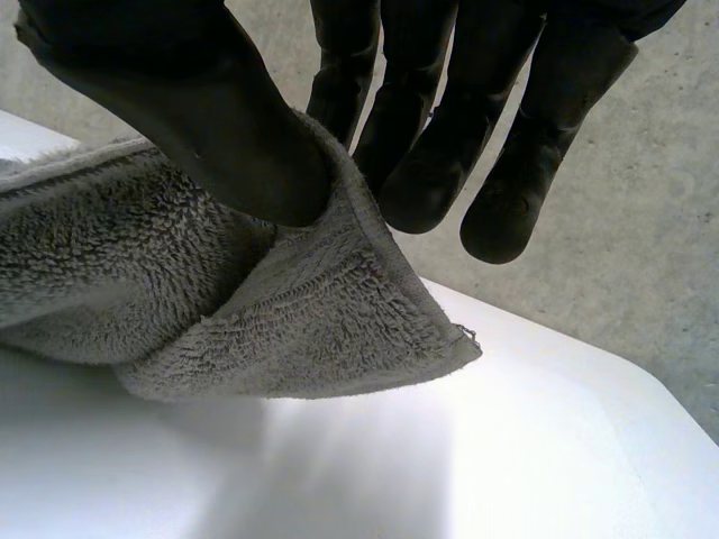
The depth of the surface at (472, 325) is 53cm.
Between the surface at (38, 139) and the surface at (709, 234), the one that lies farther from the camera is the surface at (38, 139).
In camera coordinates, the surface at (673, 349) has a depth of 58cm.
Relative to the camera, the surface at (594, 320) sits at a depth of 60cm.
Along the camera's viewing axis, the surface at (558, 347) is 55cm out.
From where the picture was taken, the surface at (500, 304) is about 63cm away.
